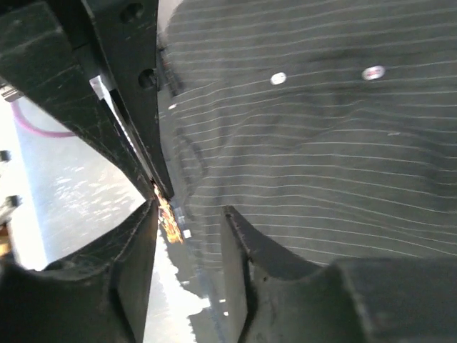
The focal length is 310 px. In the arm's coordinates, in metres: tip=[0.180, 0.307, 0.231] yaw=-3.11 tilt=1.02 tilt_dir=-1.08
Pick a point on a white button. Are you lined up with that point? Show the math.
White button: pixel (373, 73)
Where the gripper would land if lowered straight down: (308, 188)
Offset right in the picture ~ 0.058 m
Offset up in the picture ~ 0.109 m
Picture right, in the arm's axes = (cos(yaw), sin(yaw)) = (cos(-3.11), sin(-3.11)) = (-1.000, -0.032)
Picture up, in the arm's axes = (-sin(yaw), cos(yaw)) = (0.032, -1.000)
Move = offset right * picture right + offset up * picture up = 0.058 * (-1.000, -0.032) + 0.109 * (0.032, -1.000) = (-0.055, -0.111) m
Goal = tip + move = (0.180, 0.307) + (-0.055, -0.111) = (0.125, 0.196) m
Distance to move = sqrt((-0.055)**2 + (-0.111)**2) = 0.124 m
Lined up (within 0.02 m)? 0.124 >= 0.02, so no
